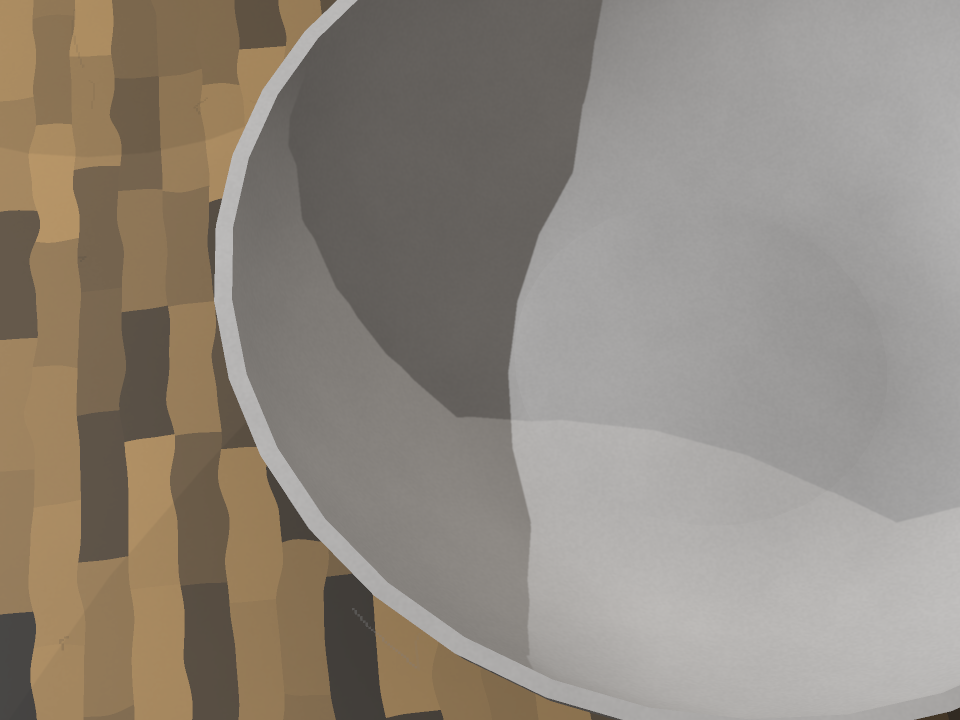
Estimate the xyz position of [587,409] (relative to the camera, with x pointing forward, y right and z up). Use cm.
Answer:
(33.7, 2.0, -0.9)

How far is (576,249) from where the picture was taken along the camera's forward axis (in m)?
0.355

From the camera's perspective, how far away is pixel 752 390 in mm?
339

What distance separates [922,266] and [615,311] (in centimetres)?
6.1

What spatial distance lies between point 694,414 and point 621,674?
0.062 m

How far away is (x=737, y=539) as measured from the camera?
32.3 cm

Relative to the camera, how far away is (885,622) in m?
0.306

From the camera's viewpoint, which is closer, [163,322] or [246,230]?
[246,230]

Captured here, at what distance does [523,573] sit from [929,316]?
98 millimetres

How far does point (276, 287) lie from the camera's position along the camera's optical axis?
0.321 meters

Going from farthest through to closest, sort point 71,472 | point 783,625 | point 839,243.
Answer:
point 839,243 > point 71,472 > point 783,625

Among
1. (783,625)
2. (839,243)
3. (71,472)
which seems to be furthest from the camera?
(839,243)

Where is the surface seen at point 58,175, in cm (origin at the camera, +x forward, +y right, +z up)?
(36.7, -8.6, 3.8)

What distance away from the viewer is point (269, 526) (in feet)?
1.076

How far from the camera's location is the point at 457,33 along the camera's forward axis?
1.164ft

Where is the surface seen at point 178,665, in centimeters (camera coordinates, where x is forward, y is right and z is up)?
(31.4, -5.3, -5.3)

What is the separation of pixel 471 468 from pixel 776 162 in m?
0.094

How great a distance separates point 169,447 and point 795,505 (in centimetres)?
11.6

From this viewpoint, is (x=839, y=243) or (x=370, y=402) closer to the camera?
(x=370, y=402)

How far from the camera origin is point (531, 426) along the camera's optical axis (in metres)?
0.335

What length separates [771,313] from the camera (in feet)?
1.141

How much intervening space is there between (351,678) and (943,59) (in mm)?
167

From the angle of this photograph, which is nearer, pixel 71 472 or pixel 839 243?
pixel 71 472
